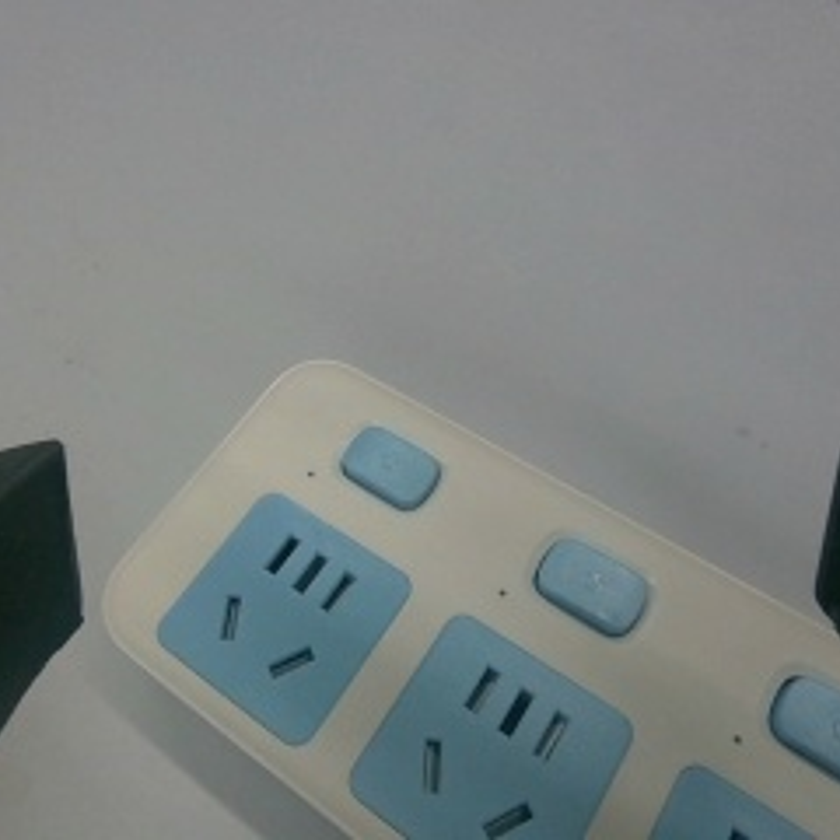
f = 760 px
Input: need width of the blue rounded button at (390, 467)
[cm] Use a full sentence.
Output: Width-wise, the blue rounded button at (390, 467) comes in at 1.1 cm.
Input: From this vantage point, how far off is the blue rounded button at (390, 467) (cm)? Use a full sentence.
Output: Relative to the camera, the blue rounded button at (390, 467) sits at a depth of 14.3 cm.
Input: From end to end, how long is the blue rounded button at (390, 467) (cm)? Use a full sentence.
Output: Physically, the blue rounded button at (390, 467) is about 1.8 cm in length.
